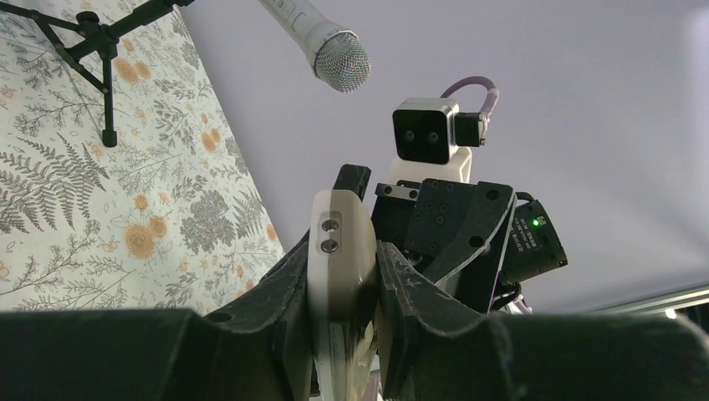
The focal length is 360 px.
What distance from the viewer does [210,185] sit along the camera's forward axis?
0.64 meters

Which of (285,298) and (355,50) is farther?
(355,50)

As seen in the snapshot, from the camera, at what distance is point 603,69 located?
67.1cm

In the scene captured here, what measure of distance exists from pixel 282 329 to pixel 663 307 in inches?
39.03

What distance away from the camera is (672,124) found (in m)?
0.68

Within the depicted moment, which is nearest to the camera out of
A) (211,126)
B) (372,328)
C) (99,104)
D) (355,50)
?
(372,328)

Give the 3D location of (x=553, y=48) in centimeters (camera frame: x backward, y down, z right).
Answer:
(-67.6, -29.7, 37.6)

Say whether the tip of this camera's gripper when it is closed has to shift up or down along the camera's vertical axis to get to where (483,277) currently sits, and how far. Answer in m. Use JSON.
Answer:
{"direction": "down", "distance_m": 0.023}

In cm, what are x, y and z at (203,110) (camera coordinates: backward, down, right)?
(-70.0, -18.3, -29.9)

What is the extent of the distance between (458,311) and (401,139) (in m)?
0.20

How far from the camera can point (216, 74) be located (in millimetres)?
786

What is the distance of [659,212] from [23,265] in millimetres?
1005

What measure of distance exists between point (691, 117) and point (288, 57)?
79.3 cm

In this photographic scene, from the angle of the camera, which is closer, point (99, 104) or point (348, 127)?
point (99, 104)

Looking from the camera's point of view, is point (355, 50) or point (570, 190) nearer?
point (355, 50)

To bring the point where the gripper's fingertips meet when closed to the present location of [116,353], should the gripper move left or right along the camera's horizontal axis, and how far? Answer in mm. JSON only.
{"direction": "left", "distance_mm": 19}

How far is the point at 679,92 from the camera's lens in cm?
66.1

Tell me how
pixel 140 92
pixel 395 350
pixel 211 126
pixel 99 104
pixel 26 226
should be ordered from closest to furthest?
pixel 395 350, pixel 26 226, pixel 99 104, pixel 140 92, pixel 211 126

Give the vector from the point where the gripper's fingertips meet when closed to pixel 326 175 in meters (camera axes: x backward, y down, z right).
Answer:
(-0.664, -0.083, -0.065)

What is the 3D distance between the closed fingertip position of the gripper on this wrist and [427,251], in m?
0.09

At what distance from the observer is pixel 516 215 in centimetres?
27.7

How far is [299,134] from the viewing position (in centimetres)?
79.7

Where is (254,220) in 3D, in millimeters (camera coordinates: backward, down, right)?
(-751, 35, -212)

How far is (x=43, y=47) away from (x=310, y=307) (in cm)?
51.2

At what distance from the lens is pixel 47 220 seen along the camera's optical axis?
1.156ft

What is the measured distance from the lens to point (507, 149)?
73.8 centimetres

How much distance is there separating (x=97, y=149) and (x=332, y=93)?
0.46 meters
